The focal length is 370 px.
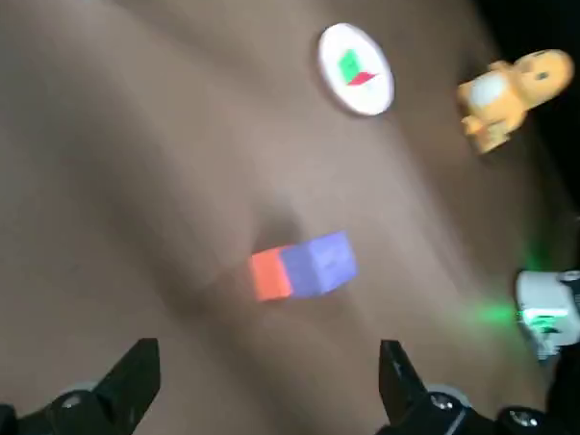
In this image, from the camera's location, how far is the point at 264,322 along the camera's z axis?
1.613 ft

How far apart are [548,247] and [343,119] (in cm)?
87.8

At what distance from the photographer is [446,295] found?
2.471 ft

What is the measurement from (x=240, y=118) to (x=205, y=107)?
0.182ft

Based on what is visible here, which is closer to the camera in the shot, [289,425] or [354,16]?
[289,425]

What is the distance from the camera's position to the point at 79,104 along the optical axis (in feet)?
1.376

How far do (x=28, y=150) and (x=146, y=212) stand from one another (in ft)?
0.425

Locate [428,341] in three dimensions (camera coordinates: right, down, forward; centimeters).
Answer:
(25.7, 23.0, 68.4)

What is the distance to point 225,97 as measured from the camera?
542mm

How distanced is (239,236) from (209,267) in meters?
0.060

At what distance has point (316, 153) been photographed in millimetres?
626

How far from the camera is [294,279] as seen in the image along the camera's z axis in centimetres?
44.3

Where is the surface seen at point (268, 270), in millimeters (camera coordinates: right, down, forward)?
(-27, 68, 474)

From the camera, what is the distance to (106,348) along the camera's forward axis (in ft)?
1.231

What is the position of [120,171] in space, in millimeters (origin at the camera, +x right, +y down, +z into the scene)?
(-194, -52, 428)

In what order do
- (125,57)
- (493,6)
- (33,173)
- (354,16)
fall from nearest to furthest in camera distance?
(33,173) → (125,57) → (354,16) → (493,6)

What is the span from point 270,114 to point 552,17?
1.115 metres

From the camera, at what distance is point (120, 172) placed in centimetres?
42.8

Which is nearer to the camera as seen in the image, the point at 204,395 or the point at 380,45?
the point at 204,395

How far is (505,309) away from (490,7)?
995 mm

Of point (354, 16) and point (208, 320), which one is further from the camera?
point (354, 16)

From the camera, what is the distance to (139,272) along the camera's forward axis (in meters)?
0.413

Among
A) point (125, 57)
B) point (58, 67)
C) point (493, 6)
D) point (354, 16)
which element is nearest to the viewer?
point (58, 67)
